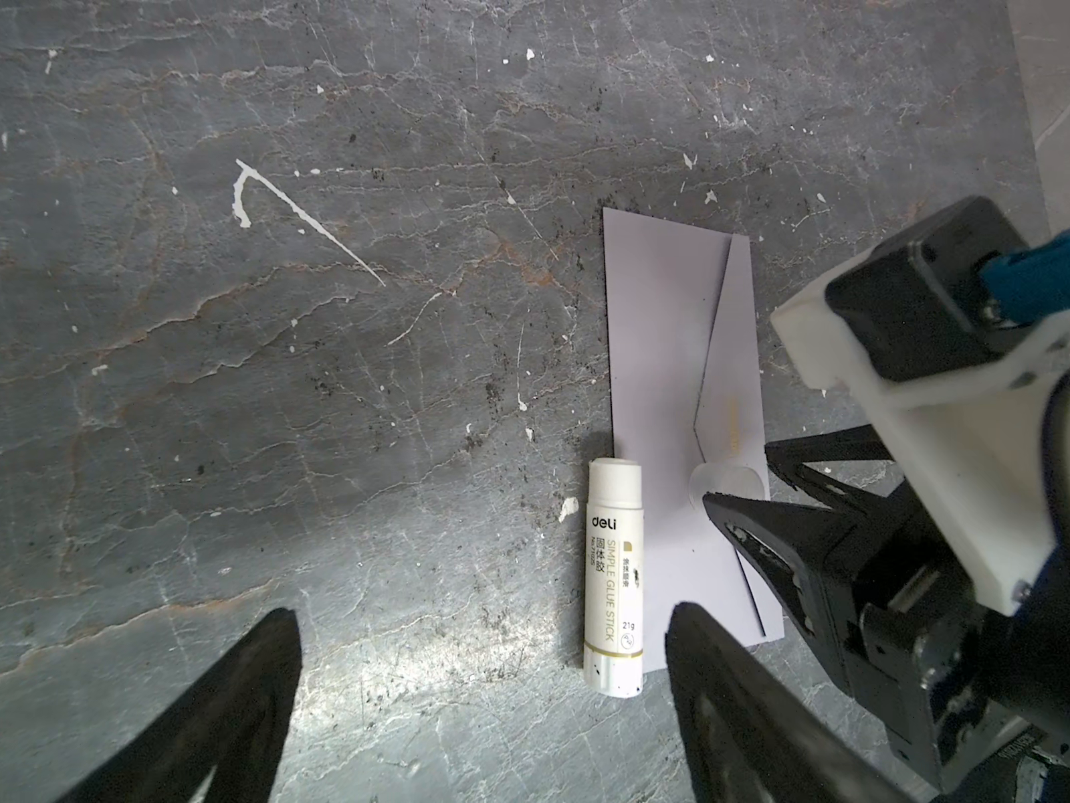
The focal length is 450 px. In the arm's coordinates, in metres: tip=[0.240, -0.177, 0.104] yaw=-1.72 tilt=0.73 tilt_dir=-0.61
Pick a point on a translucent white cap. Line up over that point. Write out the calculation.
Translucent white cap: at (613, 475)
Where the gripper would land: (393, 557)
Error right in the picture ≈ 0.093 m
Error up in the picture ≈ 0.029 m
Picture right, in the arm's axes = (cos(yaw), sin(yaw)) = (cos(-1.72), sin(-1.72)) = (-0.149, -0.989)
Picture up, in the arm's axes = (-sin(yaw), cos(yaw)) = (0.989, -0.149)
Move = error right * picture right + error up * picture up = 0.093 * (-0.149, -0.989) + 0.029 * (0.989, -0.149) = (0.015, -0.096) m
New position = tip + move = (0.240, -0.177) + (0.015, -0.096) = (0.255, -0.273) m
Distance to move = sqrt(0.015^2 + (-0.096)^2) = 0.097 m
Lined up already (within 0.02 m)? 0.097 >= 0.02, so no
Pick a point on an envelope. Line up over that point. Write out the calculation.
Envelope: at (680, 272)
Where the gripper would land: (393, 557)
Error right in the picture ≈ 0.155 m
Error up in the picture ≈ 0.134 m
Picture right, in the arm's axes = (cos(yaw), sin(yaw)) = (cos(-1.72), sin(-1.72)) = (-0.149, -0.989)
Picture up, in the arm's axes = (-sin(yaw), cos(yaw)) = (0.989, -0.149)
Move = error right * picture right + error up * picture up = 0.155 * (-0.149, -0.989) + 0.134 * (0.989, -0.149) = (0.109, -0.173) m
New position = tip + move = (0.240, -0.177) + (0.109, -0.173) = (0.349, -0.350) m
Distance to move = sqrt(0.109^2 + (-0.173)^2) = 0.204 m
Lined up already (within 0.02 m)? 0.204 >= 0.02, so no
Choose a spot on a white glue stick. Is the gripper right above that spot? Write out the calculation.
White glue stick: at (613, 516)
Where the gripper would land: (393, 557)
Error right in the picture ≈ 0.092 m
Error up in the picture ≈ 0.013 m
Picture right, in the arm's axes = (cos(yaw), sin(yaw)) = (cos(-1.72), sin(-1.72)) = (-0.149, -0.989)
Picture up, in the arm's axes = (-sin(yaw), cos(yaw)) = (0.989, -0.149)
Move = error right * picture right + error up * picture up = 0.092 * (-0.149, -0.989) + 0.013 * (0.989, -0.149) = (-0.001, -0.093) m
New position = tip + move = (0.240, -0.177) + (-0.001, -0.093) = (0.239, -0.270) m
Distance to move = sqrt((-0.001)^2 + (-0.093)^2) = 0.093 m
Lined up (within 0.02 m)? 0.093 >= 0.02, so no
